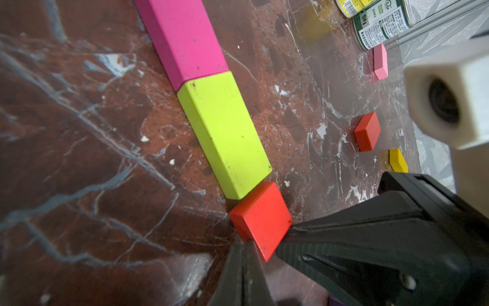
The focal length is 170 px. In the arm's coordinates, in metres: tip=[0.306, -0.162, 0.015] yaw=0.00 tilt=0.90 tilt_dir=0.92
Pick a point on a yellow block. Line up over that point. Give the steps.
Yellow block: pixel (397, 160)
Where the gripper would land: (236, 246)
Error right in the picture ~ 0.340 m
Error up in the picture ~ 0.079 m
Picture right, in the arm's axes = (cos(yaw), sin(yaw)) = (cos(0.00), sin(0.00)) = (1.000, 0.000)
Picture up, in the arm's axes = (-sin(yaw), cos(yaw)) = (0.000, 1.000)
Move = error right * picture right + error up * picture up = 0.340 * (1.000, 0.000) + 0.079 * (0.000, 1.000) = (0.340, 0.079) m
Goal = tip + move = (0.306, -0.162) + (0.340, 0.079) = (0.646, -0.083) m
Distance to move = sqrt(0.340**2 + 0.079**2) = 0.349 m
Lined up before the move (within 0.02 m)? 0.349 >= 0.02, so no
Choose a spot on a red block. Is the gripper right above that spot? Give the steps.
Red block: pixel (262, 219)
Where the gripper would land: (236, 246)
Error right in the picture ~ 0.006 m
Error up in the picture ~ 0.015 m
Picture right, in the arm's axes = (cos(yaw), sin(yaw)) = (cos(0.00), sin(0.00)) = (1.000, 0.000)
Picture up, in the arm's axes = (-sin(yaw), cos(yaw)) = (0.000, 1.000)
Move = error right * picture right + error up * picture up = 0.006 * (1.000, 0.000) + 0.015 * (0.000, 1.000) = (0.006, 0.015) m
Goal = tip + move = (0.306, -0.162) + (0.006, 0.015) = (0.312, -0.147) m
Distance to move = sqrt(0.006**2 + 0.015**2) = 0.016 m
Lined up (within 0.02 m)? 0.016 < 0.02, so yes
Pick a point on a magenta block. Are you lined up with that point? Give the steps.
Magenta block: pixel (185, 37)
Where the gripper would land: (236, 246)
Error right in the picture ~ -0.043 m
Error up in the picture ~ 0.096 m
Picture right, in the arm's axes = (cos(yaw), sin(yaw)) = (cos(0.00), sin(0.00)) = (1.000, 0.000)
Picture up, in the arm's axes = (-sin(yaw), cos(yaw)) = (0.000, 1.000)
Move = error right * picture right + error up * picture up = -0.043 * (1.000, 0.000) + 0.096 * (0.000, 1.000) = (-0.043, 0.096) m
Goal = tip + move = (0.306, -0.162) + (-0.043, 0.096) = (0.263, -0.066) m
Distance to move = sqrt((-0.043)**2 + 0.096**2) = 0.105 m
Lined up (within 0.02 m)? 0.105 >= 0.02, so no
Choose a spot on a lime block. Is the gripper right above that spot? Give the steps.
Lime block: pixel (224, 132)
Where the gripper would land: (236, 246)
Error right in the picture ~ -0.019 m
Error up in the picture ~ 0.057 m
Picture right, in the arm's axes = (cos(yaw), sin(yaw)) = (cos(0.00), sin(0.00)) = (1.000, 0.000)
Picture up, in the arm's axes = (-sin(yaw), cos(yaw)) = (0.000, 1.000)
Move = error right * picture right + error up * picture up = -0.019 * (1.000, 0.000) + 0.057 * (0.000, 1.000) = (-0.019, 0.057) m
Goal = tip + move = (0.306, -0.162) + (-0.019, 0.057) = (0.287, -0.105) m
Distance to move = sqrt((-0.019)**2 + 0.057**2) = 0.060 m
Lined up (within 0.02 m)? 0.060 >= 0.02, so no
